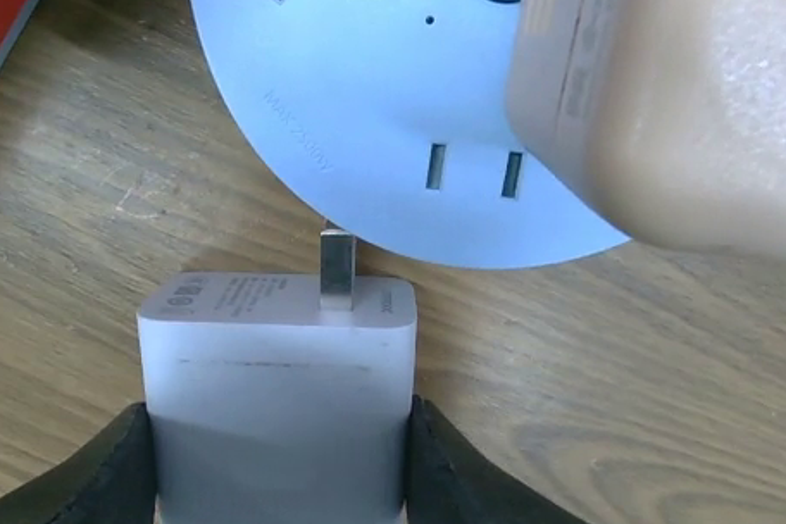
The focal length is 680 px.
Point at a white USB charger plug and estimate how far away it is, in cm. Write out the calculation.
Pixel: (278, 376)
Opposite edges: (144, 387), (411, 402)
Apparent span = sqrt((411 - 144)^2 + (402 - 387)^2) = 267 px
Actual span ≈ 5.2 cm
Distance from the camera = focal length * actual span / apparent span = 680 * 5.2 / 267 = 13.2 cm
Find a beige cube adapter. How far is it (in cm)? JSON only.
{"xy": [683, 76], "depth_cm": 5.1}
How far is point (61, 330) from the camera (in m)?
0.165
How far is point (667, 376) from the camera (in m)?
0.156
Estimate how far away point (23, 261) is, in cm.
15.9
